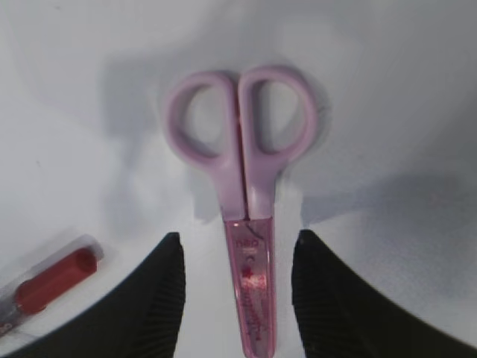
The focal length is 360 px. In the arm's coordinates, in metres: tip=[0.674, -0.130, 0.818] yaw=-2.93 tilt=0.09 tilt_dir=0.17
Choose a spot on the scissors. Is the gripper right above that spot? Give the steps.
Scissors: pixel (244, 171)
Spot straight below the gripper: (238, 218)
Offset right in the picture ≈ 0.001 m
Offset up in the picture ≈ 0.016 m
Picture right, in the arm's axes = (cos(yaw), sin(yaw)) = (cos(-2.93), sin(-2.93)) = (-0.978, -0.210)
Picture up, in the arm's axes = (-sin(yaw), cos(yaw)) = (0.210, -0.978)
Move = offset right · picture right + offset up · picture up = 0.001 · (-0.978, -0.210) + 0.016 · (0.210, -0.978) = (0.002, -0.016) m
Target = tip + move = (0.674, -0.130) + (0.002, -0.016) = (0.676, -0.146) m
Length of the move = √(0.002² + (-0.016)²) = 0.016 m
Lined up (within 0.02 m)? 0.016 < 0.02, so yes
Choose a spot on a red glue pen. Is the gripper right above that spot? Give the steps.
Red glue pen: pixel (32, 296)
Spot straight below the gripper: (238, 218)
Offset right in the picture ≈ -0.081 m
Offset up in the picture ≈ -0.034 m
Picture right, in the arm's axes = (cos(yaw), sin(yaw)) = (cos(-2.93), sin(-2.93)) = (-0.978, -0.210)
Picture up, in the arm's axes = (-sin(yaw), cos(yaw)) = (0.210, -0.978)
Move = offset right · picture right + offset up · picture up = -0.081 · (-0.978, -0.210) + (-0.034) · (0.210, -0.978) = (0.072, 0.050) m
Target = tip + move = (0.674, -0.130) + (0.072, 0.050) = (0.746, -0.080) m
Length of the move = √(0.072² + 0.050²) = 0.088 m
Lined up (within 0.02 m)? 0.088 ≥ 0.02, so no
